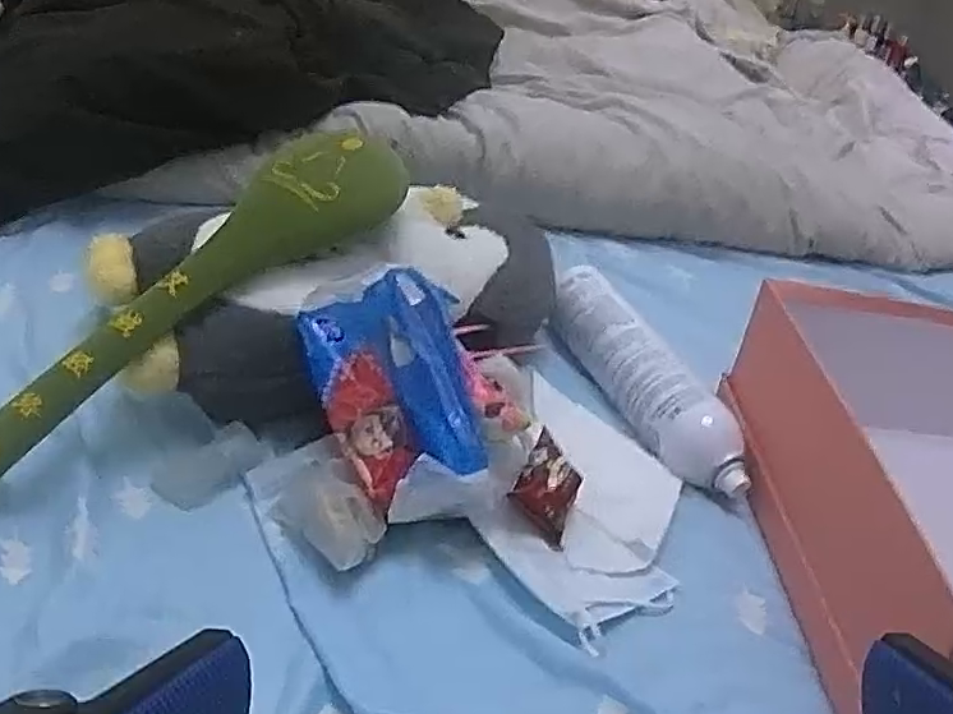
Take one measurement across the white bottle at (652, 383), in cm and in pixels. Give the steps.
Real span ~ 5.5 cm
Opposite edges: (621, 413), (678, 359)
Span in the image = sqrt((678 - 621)**2 + (413 - 359)**2) = 79 px
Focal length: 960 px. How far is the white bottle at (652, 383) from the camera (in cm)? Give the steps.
Depth = focal length * real span / span in the image = 960 * 5.5 / 79 = 66.8 cm
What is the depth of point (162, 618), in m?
0.444
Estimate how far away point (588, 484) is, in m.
0.602
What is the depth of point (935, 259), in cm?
104.5
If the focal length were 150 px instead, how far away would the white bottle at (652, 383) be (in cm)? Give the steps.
Depth = focal length * real span / span in the image = 150 * 5.5 / 79 = 10.4 cm
